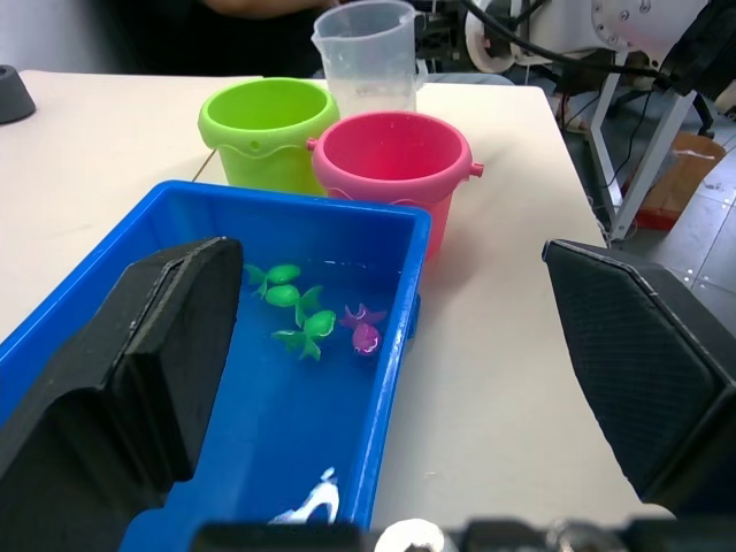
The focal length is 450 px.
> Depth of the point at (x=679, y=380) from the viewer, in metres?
Approx. 0.061 m.
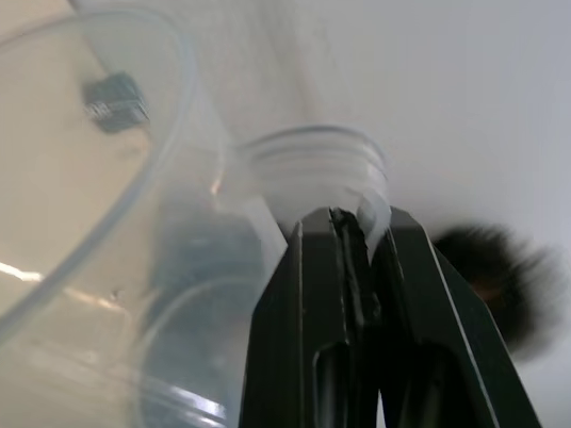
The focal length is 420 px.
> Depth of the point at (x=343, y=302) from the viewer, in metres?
Approx. 0.062 m.
